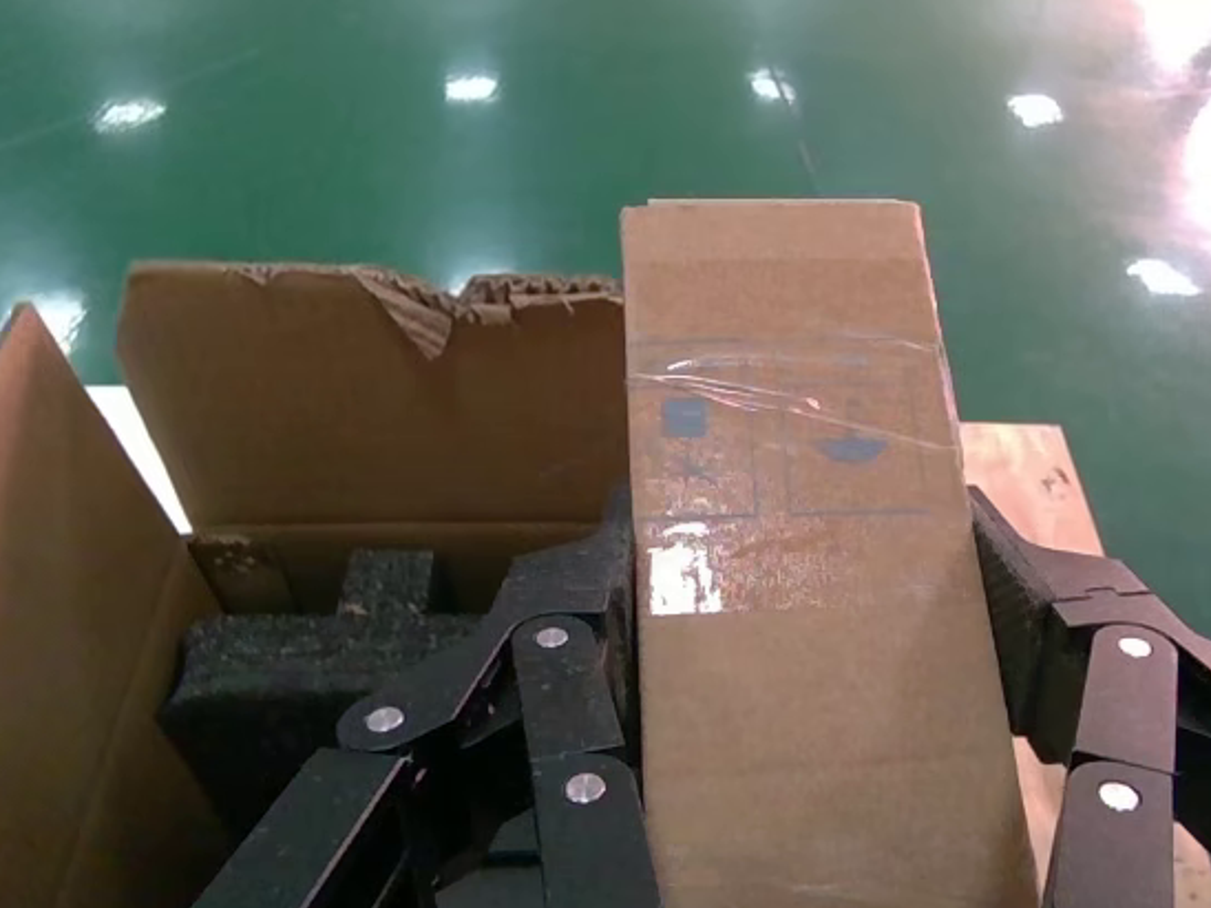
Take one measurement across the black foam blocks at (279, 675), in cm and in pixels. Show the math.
Actual size ~ 13.7 cm
Edge pixels: (184, 759), (420, 553)
Size in pixels = sqrt((420 - 184)**2 + (759 - 553)**2) = 313 px
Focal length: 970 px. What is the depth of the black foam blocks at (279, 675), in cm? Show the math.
Distance from the camera = focal length * actual size / size in pixels = 970 * 13.7 / 313 = 42.5 cm
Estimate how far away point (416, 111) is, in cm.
186.2
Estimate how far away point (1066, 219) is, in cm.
196.4
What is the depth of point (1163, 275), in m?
1.907
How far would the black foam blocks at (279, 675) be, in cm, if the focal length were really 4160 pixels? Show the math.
Distance from the camera = focal length * actual size / size in pixels = 4160 * 13.7 / 313 = 182.1 cm
